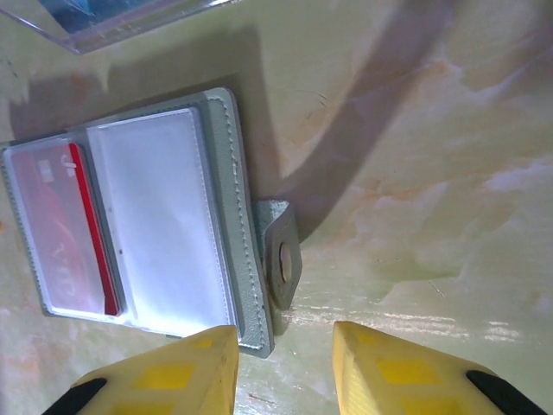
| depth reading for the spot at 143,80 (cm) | 13.7 |
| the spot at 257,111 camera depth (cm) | 11.7 |
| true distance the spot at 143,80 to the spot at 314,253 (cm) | 9.8 |
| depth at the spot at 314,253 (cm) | 12.0 |
